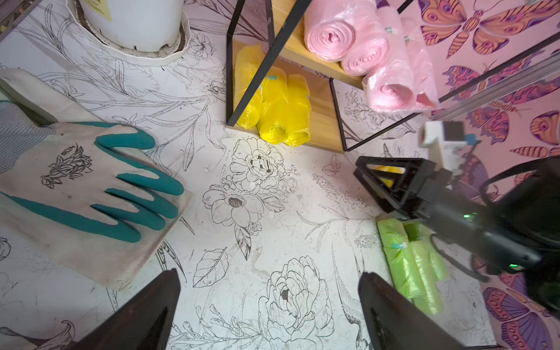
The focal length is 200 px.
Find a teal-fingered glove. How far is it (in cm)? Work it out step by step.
Pixel: (65, 176)
Endpoints: (74, 228), (96, 122)
Apparent span = √((96 - 74)² + (228 - 122)²) = 108 px
Real span ≈ 11.3 cm
Depth = focal length · real span / apparent span = 200 · 11.3 / 108 = 20.9 cm
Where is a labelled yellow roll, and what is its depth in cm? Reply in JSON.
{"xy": [296, 119], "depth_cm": 35.6}
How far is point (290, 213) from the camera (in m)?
0.35
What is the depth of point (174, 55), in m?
0.33
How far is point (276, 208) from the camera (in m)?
0.34
